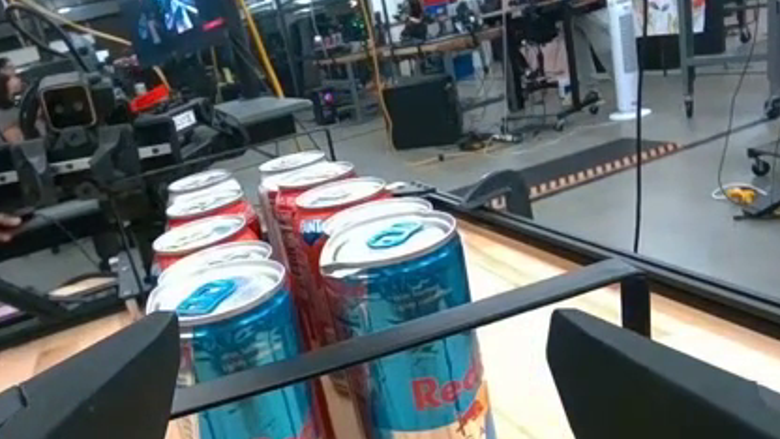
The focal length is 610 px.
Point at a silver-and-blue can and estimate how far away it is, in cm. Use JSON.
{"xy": [396, 276], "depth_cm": 21.4}
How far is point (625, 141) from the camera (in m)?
3.761
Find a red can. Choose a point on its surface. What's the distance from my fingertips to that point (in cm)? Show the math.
Where the fingertips would meet: at (373, 331), depth: about 10.9 cm
Red can: at (209, 231), depth: about 34.0 cm
Ahead = object depth - fingertip depth = 34.0 - 10.9 = 23.1 cm
Right of the fingertips: about -7.0 cm
Down from the fingertips: about -1.6 cm
Straight-line distance = sqrt(ahead^2 + right^2 + down^2) = sqrt(23.1^2 + (-7.0)^2 + (-1.6)^2) = 24.2 cm
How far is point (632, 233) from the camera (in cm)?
253.8
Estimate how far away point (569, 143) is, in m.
3.998
